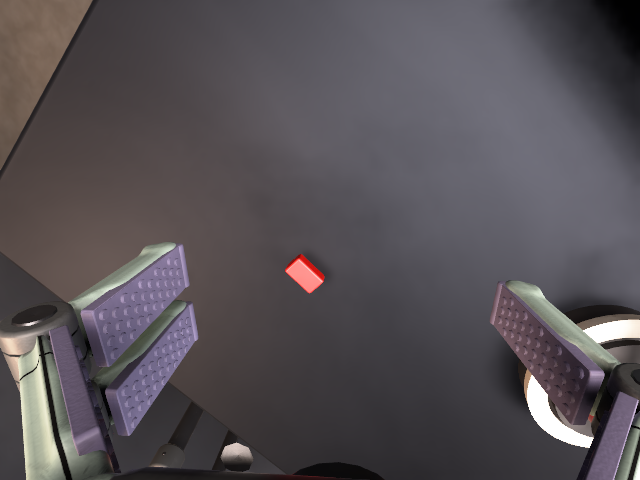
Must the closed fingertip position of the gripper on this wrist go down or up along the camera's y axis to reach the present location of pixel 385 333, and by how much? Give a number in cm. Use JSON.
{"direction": "down", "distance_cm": 6.2}

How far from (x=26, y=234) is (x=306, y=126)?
0.279 m

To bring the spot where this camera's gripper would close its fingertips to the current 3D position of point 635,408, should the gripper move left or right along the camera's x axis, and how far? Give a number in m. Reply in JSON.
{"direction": "right", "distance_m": 0.060}

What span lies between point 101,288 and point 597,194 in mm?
302

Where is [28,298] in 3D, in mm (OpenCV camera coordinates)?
(-1098, 220, 1222)

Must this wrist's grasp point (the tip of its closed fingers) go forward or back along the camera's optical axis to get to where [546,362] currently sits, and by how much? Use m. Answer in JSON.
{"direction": "back", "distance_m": 0.035}

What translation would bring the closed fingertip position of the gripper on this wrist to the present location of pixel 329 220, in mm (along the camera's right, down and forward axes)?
(0, -38, 133)

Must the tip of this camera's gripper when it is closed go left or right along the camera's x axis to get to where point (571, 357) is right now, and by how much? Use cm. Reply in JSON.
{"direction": "right", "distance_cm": 5.9}

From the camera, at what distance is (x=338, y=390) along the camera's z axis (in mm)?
323

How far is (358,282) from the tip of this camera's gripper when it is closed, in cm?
15.2

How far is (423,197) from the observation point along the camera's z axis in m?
0.249

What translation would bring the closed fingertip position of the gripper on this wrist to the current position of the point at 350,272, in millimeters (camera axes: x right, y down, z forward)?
(19, 5, 147)

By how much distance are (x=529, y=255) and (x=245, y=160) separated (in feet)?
0.772

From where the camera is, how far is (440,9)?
0.207m

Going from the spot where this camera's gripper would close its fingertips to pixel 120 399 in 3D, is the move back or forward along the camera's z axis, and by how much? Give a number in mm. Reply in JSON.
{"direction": "back", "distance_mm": 38}

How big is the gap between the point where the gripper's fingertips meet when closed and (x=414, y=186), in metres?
0.147

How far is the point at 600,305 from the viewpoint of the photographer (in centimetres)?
26.2

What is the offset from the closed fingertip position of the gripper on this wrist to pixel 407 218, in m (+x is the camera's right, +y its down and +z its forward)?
(0.062, -0.040, 0.125)

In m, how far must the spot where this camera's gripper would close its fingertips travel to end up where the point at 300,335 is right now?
0.189

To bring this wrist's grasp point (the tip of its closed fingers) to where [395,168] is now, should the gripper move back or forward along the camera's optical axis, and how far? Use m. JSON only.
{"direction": "forward", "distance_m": 0.113}
